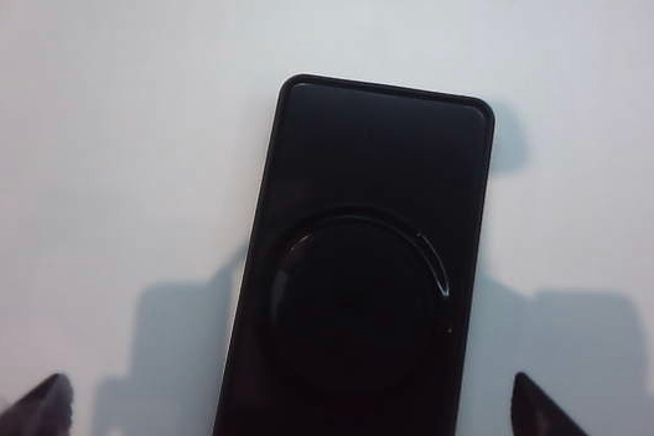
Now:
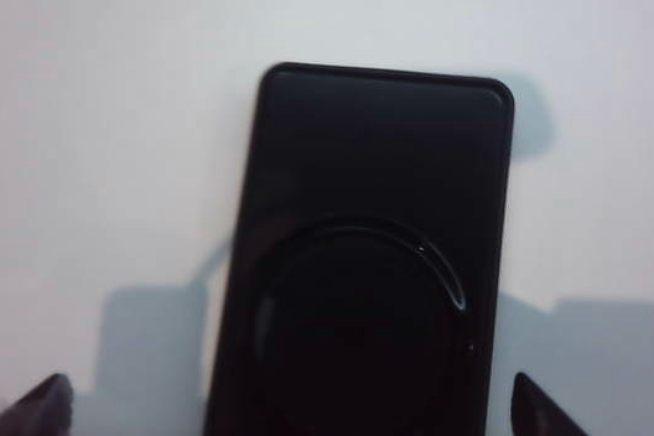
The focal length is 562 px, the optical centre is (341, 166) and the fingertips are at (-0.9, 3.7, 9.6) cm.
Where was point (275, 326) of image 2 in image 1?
[288, 298]
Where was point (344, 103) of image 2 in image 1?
[353, 112]
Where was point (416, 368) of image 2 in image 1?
[405, 339]
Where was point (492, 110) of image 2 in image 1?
[475, 125]
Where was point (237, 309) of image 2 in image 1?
[255, 286]
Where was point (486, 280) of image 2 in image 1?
[466, 269]
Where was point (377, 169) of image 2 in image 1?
[378, 168]
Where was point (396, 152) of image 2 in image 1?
[395, 155]
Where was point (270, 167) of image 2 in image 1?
[288, 164]
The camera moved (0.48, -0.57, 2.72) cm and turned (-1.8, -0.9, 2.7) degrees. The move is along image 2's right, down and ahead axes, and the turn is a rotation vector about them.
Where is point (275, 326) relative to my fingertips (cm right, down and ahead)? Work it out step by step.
In image 1: (288, 298)
Lens distortion: small
With the camera's turn undone = (288, 298) rotated by (1.8, 0.9, -2.7) degrees = (303, 281)
Shift in y = 281 − 326 = -45 px
Pixels from centre = 281 − 166 = 115 px
Depth = (focal length × move down − pixels from centre × move ahead) ÷ shift = (562 × (-0.57) − 115 × 2.72) ÷ (-45) = (-320.34 − 312.8) ÷ (-45) = -633.14 ÷ (-45) = 14.1 cm
Right of the camera = (x − centre x) × depth ÷ focal length = (275 − 341) × 14.1 ÷ 562 = -1.7 cm
Down from the camera = (y − centre y) × depth ÷ focal length = (326 − 166) × 14.1 ÷ 562 = 4.0 cm
From the fingertips = (right, down, depth) − fingertips = (-1.7, 4.0, 14.1) − (-0.9, 3.7, 9.6) = (-0.8, 0.3, 4.5) cm
Between the fingers? no
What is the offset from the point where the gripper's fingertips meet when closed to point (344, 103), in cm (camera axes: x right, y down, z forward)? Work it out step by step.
In image 1: (353, 112)
Lens distortion: small
With the camera's turn undone = (353, 112) rotated by (1.8, 0.9, -2.7) degrees = (359, 93)
Shift in x = 359 − 344 = 15 px
Pixels from centre = 359 − 341 = 18 px
Depth = (focal length × move right − pixels from centre × move ahead) ÷ shift = (562 × 0.48 − 18 × 2.72) ÷ 15 = (269.76 − 48.96) ÷ 15 = 220.8 ÷ 15 = 14.7 cm
Right of the camera = (x − centre x) × depth ÷ focal length = (344 − 341) × 14.7 ÷ 562 = 0.1 cm
Down from the camera = (y − centre y) × depth ÷ focal length = (103 − 166) × 14.7 ÷ 562 = -1.6 cm
From the fingertips = (right, down, depth) − fingertips = (0.1, -1.6, 14.7) − (-0.9, 3.7, 9.6) = (1.0, -5.3, 5.1) cm
Between the fingers? no
